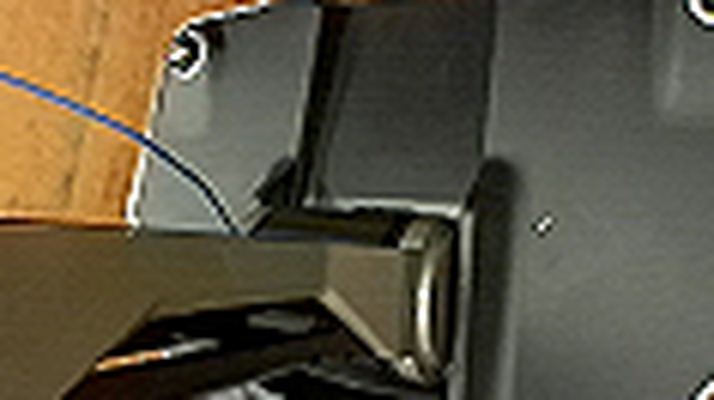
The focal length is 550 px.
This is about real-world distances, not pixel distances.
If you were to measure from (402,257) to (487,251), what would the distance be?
8.5cm

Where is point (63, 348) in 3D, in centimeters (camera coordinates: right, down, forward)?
(-8.9, 4.5, 17.0)

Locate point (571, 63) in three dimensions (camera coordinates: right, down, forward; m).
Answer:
(0.169, -0.108, 0.424)

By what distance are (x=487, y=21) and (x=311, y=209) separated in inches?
9.59

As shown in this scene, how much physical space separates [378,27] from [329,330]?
0.360 meters

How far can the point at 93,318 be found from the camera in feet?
0.582

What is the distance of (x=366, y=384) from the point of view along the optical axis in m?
0.465

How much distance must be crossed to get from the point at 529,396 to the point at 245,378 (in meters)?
0.225

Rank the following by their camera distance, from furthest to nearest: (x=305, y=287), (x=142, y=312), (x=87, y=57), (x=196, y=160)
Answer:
(x=87, y=57) > (x=196, y=160) > (x=305, y=287) > (x=142, y=312)

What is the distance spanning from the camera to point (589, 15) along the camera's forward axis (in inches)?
16.79

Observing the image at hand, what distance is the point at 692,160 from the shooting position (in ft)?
1.226

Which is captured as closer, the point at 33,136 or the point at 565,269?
the point at 565,269

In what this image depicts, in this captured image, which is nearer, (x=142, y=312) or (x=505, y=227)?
(x=142, y=312)

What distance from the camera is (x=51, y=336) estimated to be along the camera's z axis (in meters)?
0.166

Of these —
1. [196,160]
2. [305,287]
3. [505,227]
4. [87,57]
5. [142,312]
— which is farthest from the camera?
[87,57]

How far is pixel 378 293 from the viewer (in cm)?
34.0

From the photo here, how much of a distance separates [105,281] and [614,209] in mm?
339

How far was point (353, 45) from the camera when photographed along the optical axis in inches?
22.71

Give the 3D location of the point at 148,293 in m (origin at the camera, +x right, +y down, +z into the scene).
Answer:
(-0.073, 0.033, 0.194)

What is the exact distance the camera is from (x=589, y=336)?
0.378 m

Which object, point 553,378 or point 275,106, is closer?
point 553,378

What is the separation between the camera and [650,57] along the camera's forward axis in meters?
0.399

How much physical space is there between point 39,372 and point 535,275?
0.326m
